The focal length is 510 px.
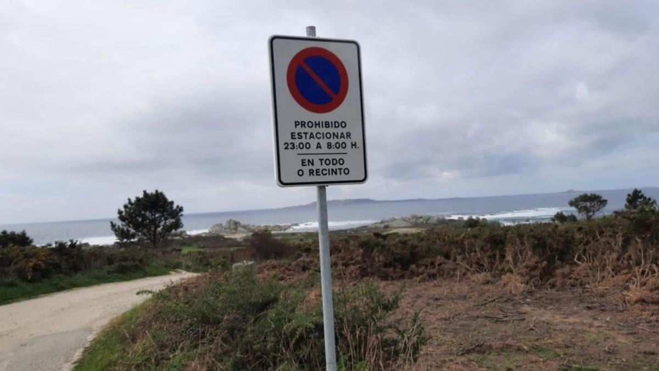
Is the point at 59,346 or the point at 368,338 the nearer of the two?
the point at 368,338

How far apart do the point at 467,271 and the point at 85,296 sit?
1012cm

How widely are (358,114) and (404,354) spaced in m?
2.42

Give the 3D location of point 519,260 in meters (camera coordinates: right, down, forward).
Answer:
(3.71, 1.47, 9.98)

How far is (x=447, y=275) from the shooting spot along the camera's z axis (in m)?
10.8

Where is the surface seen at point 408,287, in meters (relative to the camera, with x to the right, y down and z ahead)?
(1.55, 2.00, 10.04)

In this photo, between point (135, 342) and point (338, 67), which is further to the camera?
point (135, 342)

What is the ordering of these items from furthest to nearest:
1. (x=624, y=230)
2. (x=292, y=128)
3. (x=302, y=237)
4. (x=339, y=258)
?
(x=302, y=237), (x=339, y=258), (x=624, y=230), (x=292, y=128)

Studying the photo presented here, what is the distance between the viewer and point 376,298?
5109 millimetres

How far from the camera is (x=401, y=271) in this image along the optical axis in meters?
11.6

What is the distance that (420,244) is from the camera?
1236cm

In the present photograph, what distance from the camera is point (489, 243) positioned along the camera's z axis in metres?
11.2

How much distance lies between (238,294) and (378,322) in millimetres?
1734

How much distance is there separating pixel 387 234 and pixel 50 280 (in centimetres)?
1065

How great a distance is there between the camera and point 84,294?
14.4m

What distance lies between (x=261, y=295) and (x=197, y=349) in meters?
0.88

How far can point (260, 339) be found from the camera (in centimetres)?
477

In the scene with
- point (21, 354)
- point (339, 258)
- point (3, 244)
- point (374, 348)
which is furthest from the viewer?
point (3, 244)

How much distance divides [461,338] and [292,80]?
14.0 ft

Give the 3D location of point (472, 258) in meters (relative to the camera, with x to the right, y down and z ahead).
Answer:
(3.04, 1.55, 10.89)

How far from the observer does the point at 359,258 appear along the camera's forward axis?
1209 cm

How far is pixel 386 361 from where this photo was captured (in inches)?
168

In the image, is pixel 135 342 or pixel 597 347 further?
pixel 135 342
